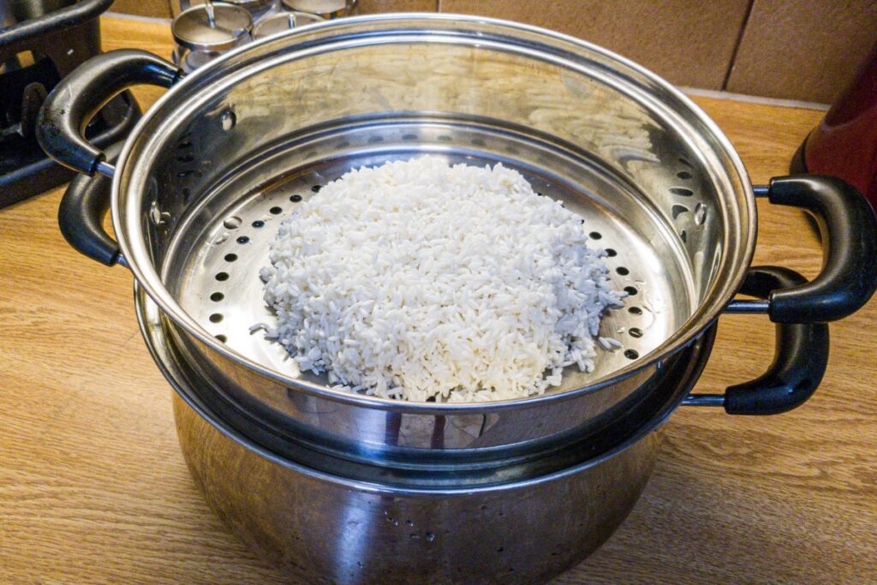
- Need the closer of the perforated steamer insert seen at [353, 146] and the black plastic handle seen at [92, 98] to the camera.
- The black plastic handle.
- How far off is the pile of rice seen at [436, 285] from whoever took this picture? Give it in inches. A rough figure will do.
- 21in.
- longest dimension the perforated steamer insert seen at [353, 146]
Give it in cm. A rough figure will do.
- 27cm.
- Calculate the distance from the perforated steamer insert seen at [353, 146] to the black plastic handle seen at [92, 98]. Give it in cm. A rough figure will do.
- 18cm.
